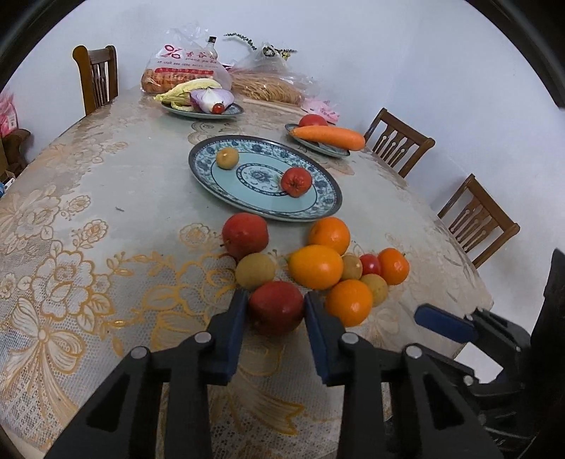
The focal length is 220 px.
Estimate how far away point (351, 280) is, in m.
0.14
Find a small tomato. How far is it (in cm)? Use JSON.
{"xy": [370, 264], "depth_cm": 16.7}
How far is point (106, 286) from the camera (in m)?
0.10
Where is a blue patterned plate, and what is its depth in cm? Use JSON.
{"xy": [318, 208], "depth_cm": 21.9}
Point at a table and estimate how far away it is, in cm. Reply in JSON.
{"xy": [106, 184], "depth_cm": 16.0}
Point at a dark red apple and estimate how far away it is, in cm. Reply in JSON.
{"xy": [276, 306], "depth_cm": 10.5}
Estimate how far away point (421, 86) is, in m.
0.90
